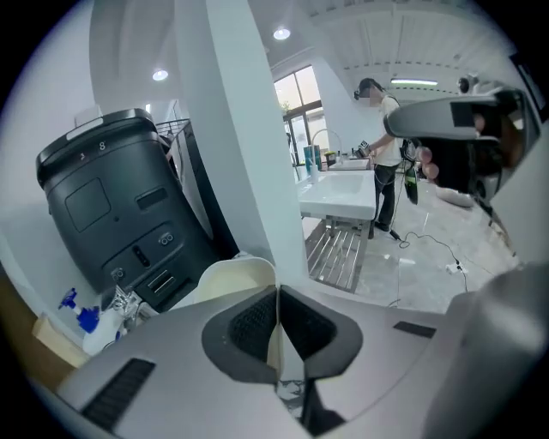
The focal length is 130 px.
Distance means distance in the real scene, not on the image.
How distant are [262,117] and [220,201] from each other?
0.32m

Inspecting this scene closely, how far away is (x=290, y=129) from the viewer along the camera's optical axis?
4.58 m

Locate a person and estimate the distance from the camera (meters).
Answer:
(386, 153), 0.849 meters

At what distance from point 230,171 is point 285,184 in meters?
0.18

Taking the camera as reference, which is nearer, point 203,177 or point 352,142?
point 203,177

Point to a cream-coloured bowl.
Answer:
(233, 279)

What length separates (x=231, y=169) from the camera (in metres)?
0.33

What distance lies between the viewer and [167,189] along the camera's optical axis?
41.6cm

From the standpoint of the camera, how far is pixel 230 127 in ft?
0.83

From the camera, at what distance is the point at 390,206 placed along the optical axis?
1148 mm

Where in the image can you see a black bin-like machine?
(112, 214)

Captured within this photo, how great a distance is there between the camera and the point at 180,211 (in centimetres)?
47.1

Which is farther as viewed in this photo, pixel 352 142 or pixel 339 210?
pixel 352 142

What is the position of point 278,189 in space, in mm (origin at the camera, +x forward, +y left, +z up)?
(399, -7, 97)

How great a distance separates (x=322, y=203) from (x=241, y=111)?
40.2cm

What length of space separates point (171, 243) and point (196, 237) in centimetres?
11.6

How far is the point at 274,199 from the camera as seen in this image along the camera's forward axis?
38.8 centimetres

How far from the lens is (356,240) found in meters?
1.09

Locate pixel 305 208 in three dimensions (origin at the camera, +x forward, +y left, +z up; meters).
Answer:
(0.543, -0.126, 0.051)
